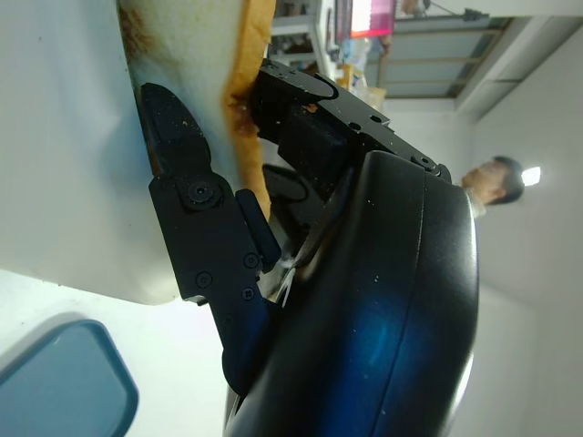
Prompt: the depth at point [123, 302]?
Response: The camera is 11.4 inches from point [123, 302].

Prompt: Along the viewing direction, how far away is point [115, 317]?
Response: It's about 11.1 inches away.

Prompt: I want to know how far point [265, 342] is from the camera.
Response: Approximately 2.7 inches.

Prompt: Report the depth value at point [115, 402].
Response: It's about 12.0 inches away.

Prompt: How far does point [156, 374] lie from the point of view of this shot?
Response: About 14.8 inches.

